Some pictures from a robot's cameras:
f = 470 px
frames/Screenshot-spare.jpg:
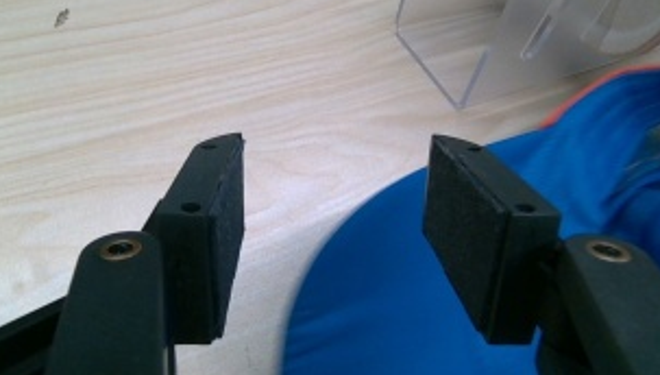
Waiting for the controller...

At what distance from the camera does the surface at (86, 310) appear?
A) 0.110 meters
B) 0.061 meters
B

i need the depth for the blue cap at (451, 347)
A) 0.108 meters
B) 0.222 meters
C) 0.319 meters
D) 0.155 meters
D

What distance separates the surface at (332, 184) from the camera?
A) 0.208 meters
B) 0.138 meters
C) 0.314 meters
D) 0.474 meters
A

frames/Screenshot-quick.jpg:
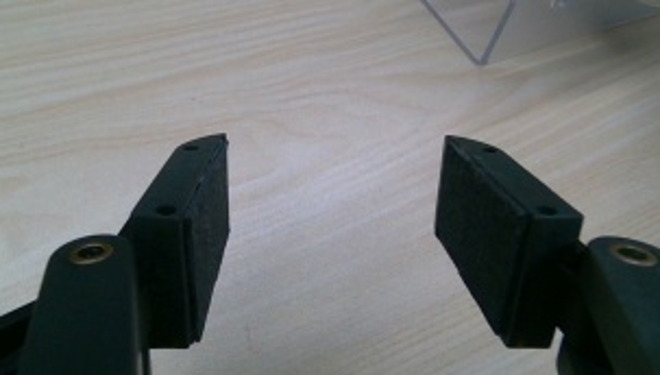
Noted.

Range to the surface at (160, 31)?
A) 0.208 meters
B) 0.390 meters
A

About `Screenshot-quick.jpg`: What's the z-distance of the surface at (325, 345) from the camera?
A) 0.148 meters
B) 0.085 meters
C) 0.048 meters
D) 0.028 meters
A

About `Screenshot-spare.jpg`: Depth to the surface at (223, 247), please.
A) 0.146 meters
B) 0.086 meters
B

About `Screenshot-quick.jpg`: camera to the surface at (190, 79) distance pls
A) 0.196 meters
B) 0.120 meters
A

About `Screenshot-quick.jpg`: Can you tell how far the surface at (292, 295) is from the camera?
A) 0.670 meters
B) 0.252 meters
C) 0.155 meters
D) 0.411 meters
C

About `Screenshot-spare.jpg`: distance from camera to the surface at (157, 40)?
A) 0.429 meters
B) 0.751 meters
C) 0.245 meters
C

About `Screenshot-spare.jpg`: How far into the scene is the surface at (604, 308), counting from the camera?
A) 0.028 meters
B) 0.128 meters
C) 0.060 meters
C

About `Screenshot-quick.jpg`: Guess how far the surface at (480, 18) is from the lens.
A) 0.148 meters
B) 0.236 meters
B

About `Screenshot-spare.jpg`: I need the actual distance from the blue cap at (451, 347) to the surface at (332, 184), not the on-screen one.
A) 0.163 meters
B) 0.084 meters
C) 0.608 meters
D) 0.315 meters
B

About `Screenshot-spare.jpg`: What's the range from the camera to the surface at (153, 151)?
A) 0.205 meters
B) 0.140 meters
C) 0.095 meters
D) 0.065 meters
A

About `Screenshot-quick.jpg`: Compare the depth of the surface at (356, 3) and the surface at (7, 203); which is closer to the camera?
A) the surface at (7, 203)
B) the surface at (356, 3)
A

